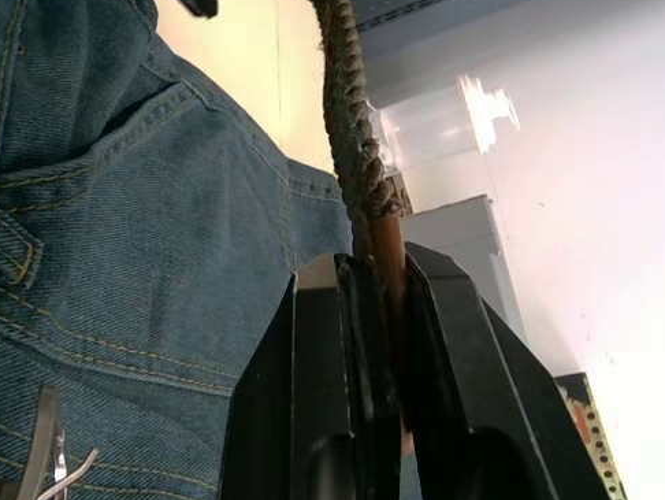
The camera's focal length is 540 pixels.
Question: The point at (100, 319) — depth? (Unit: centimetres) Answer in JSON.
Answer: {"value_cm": 16.7}

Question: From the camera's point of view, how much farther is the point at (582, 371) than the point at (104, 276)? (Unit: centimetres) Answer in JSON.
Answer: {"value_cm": 44.8}

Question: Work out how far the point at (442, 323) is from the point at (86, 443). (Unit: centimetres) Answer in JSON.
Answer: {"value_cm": 12.8}

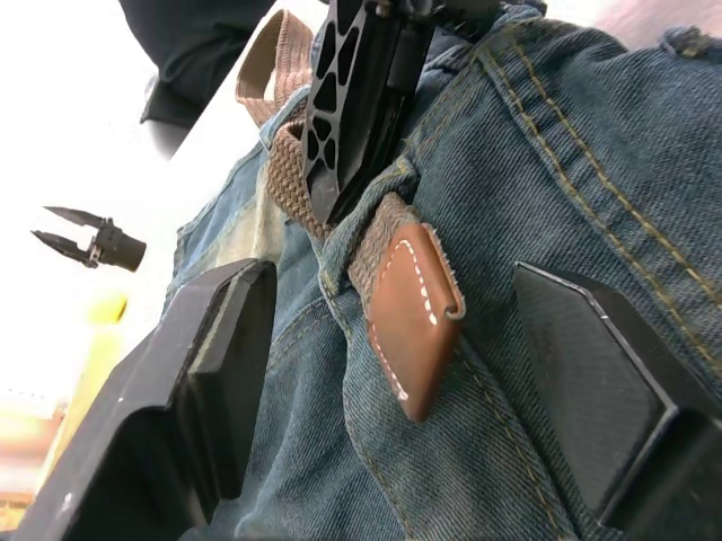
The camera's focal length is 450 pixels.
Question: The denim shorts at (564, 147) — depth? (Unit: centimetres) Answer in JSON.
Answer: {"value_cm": 10.8}

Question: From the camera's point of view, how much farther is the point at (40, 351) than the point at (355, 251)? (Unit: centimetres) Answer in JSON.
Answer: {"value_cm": 41.2}

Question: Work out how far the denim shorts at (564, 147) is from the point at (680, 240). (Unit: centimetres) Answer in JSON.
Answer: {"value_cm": 3.6}

